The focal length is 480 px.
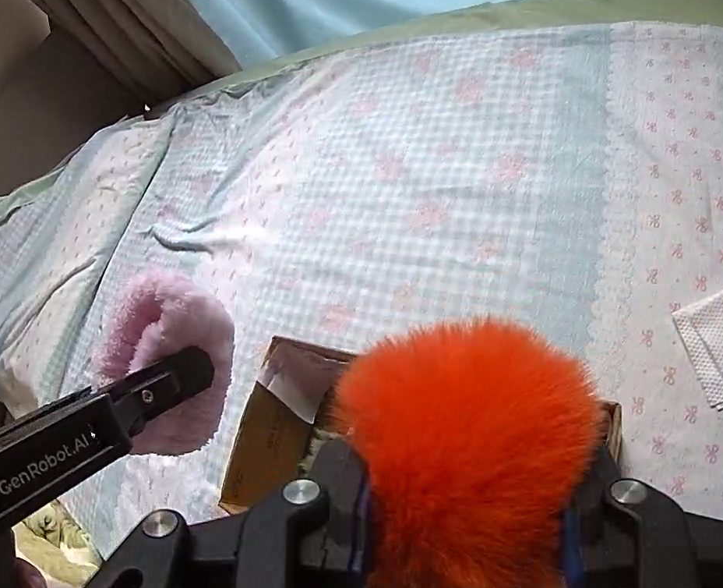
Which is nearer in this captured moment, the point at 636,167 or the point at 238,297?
the point at 636,167

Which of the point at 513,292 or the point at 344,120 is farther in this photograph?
the point at 344,120

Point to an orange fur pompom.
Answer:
(471, 458)

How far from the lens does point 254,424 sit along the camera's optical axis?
1.375 feet

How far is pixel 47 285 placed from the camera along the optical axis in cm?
90.5

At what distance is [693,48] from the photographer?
41.6 centimetres

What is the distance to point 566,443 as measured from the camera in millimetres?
78

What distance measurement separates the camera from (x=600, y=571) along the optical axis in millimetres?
58

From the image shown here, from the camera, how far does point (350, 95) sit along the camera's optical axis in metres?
0.707

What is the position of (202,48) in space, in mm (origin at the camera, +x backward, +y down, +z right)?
(-1043, -597, -428)

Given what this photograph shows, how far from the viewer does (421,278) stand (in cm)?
49.1

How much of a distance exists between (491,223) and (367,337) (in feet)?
0.572

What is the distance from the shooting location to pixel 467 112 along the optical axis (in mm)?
560

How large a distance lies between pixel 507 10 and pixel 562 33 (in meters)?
0.133

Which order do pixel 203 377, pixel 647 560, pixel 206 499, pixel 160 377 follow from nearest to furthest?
pixel 647 560 → pixel 160 377 → pixel 203 377 → pixel 206 499

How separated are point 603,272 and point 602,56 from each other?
0.997ft

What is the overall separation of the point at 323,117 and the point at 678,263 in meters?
0.559

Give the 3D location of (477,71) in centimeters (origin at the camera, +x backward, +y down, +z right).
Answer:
(-58.1, -30.1, 14.8)
